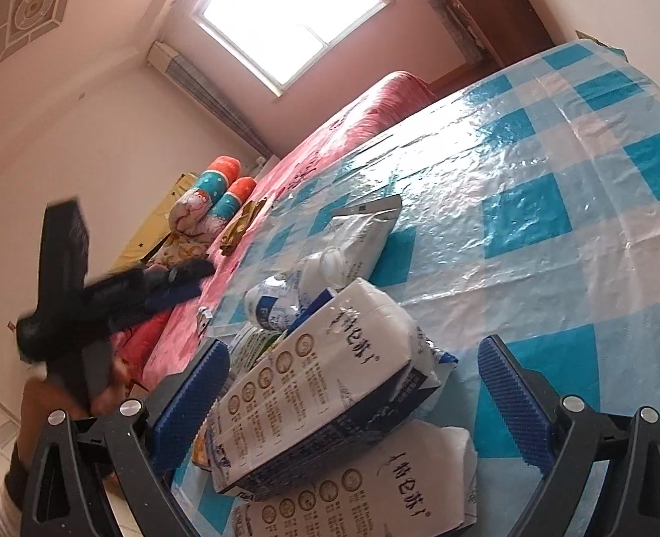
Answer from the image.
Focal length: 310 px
### Estimate the camera's range to the silver foil pouch near (365, 229). Don't use digits.
Two hundred forty-two millimetres

### So how far is the plastic bottle near (279, 299) from point (346, 47)? Don't use digits.
Two thousand seven hundred thirteen millimetres

### In this picture, how far from the camera is the plastic bottle near (279, 299)? Don't use digits.
Two hundred thirty-six millimetres

### Is it more than 50 millimetres from the camera to the blue-checked table near (605, 233)? Write 1 for yes and 0 for no.
1

### Could you estimate how far point (238, 31) is from the camera? Don't use digits.
Two thousand three hundred seven millimetres

